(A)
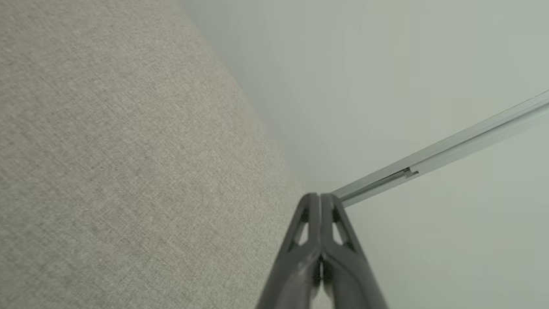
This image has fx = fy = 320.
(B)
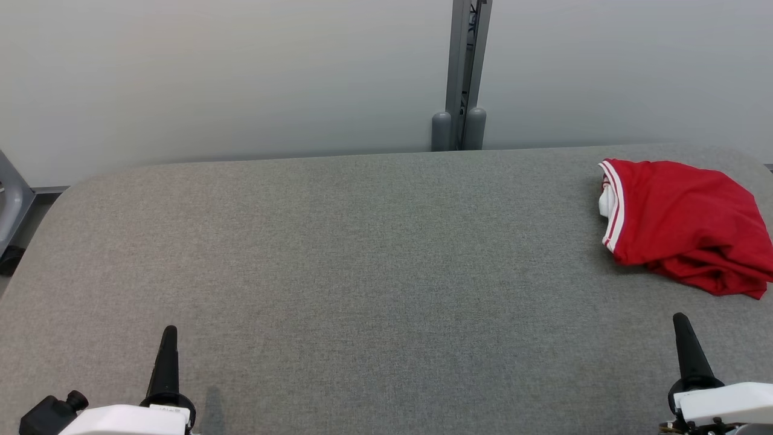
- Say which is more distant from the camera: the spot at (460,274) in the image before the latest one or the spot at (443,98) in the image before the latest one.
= spot at (460,274) in the image before the latest one
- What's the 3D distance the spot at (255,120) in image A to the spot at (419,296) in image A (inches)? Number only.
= 33.5
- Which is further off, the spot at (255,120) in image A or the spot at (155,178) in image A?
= spot at (255,120) in image A
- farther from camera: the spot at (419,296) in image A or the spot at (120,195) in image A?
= spot at (419,296) in image A
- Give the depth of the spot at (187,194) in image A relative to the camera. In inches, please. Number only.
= 9.7
